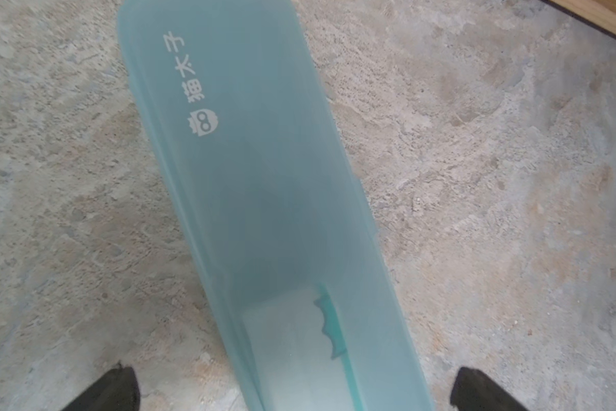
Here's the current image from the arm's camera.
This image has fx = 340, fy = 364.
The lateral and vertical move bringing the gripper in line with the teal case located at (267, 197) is 0.5 inches to the left and 0.8 inches up.
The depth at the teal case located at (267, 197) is 5.5 inches.
